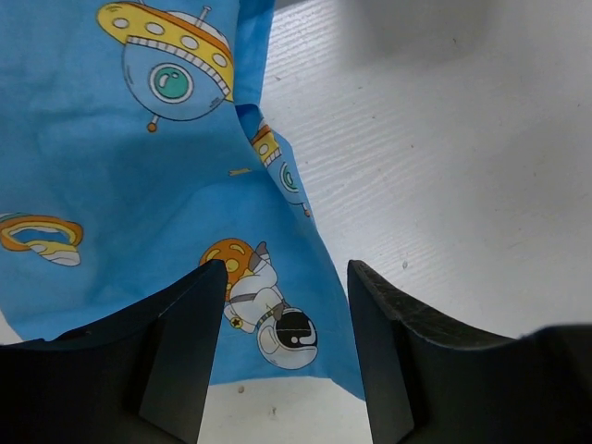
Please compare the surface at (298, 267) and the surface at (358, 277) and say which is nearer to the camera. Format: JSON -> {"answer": "surface at (358, 277)"}
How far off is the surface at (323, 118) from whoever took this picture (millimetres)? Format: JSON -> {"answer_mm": 198}
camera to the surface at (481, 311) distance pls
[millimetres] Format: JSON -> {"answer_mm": 234}
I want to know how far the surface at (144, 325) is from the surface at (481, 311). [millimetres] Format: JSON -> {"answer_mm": 220}
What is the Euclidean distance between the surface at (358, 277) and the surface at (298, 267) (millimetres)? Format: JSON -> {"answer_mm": 91}
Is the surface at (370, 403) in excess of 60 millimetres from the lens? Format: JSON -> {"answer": true}
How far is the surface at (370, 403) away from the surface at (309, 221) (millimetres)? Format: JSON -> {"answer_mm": 107}
